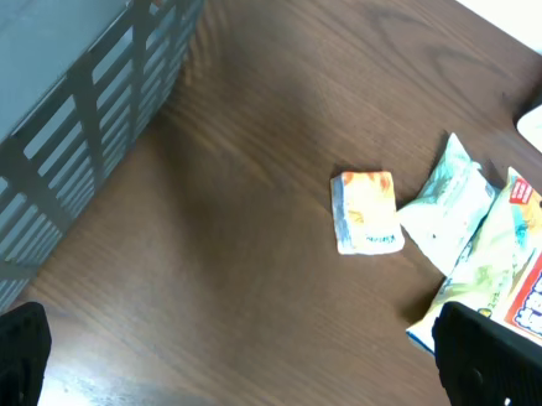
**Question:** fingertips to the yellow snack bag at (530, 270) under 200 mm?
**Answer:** no

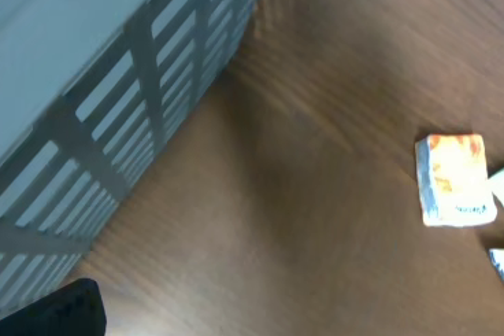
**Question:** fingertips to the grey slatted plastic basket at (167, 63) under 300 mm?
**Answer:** yes

